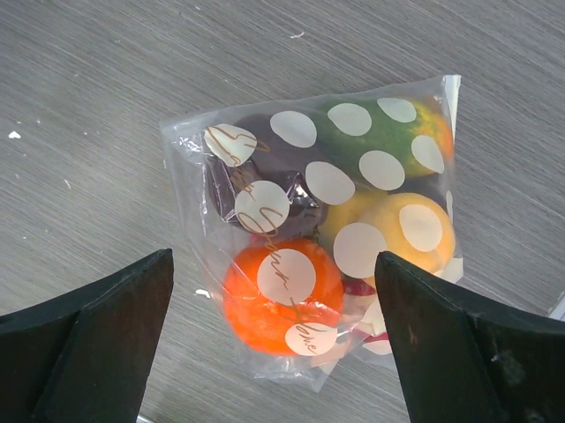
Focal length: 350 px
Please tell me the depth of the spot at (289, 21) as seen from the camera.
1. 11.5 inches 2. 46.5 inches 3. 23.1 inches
1. 11.5 inches
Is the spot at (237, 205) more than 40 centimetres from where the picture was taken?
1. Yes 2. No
2. No
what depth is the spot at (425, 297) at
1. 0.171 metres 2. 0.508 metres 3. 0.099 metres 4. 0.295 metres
3. 0.099 metres
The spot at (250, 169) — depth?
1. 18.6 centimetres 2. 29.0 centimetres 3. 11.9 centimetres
1. 18.6 centimetres
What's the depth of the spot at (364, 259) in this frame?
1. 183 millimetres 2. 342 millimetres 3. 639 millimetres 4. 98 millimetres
1. 183 millimetres
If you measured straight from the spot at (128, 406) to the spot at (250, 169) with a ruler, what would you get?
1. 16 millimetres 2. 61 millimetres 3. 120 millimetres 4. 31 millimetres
3. 120 millimetres
